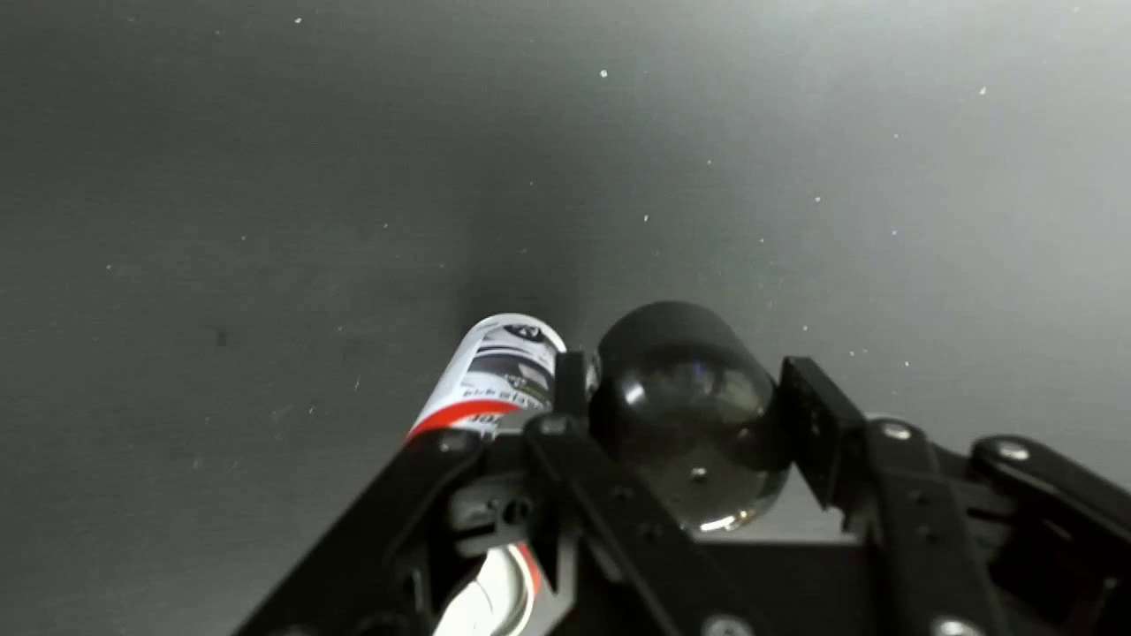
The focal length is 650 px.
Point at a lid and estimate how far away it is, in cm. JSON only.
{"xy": [681, 398], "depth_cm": 15.0}
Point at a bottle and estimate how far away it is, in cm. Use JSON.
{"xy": [491, 374], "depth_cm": 23.2}
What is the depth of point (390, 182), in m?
0.27
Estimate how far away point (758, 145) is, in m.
0.26
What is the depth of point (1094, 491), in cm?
10.5
